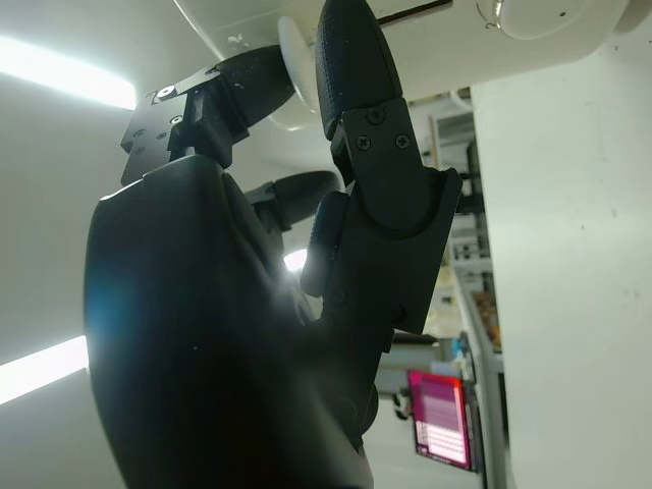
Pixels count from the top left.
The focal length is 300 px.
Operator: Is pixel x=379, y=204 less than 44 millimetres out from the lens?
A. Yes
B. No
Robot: B
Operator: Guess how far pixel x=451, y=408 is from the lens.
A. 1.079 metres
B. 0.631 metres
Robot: A
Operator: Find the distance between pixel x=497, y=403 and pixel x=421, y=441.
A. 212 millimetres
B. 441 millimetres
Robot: B
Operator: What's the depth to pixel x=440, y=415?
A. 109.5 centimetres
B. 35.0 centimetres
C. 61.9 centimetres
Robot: A
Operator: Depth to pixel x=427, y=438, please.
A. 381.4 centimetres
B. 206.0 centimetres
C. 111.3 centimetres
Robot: C
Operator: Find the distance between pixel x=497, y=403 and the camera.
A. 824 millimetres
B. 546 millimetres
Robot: A
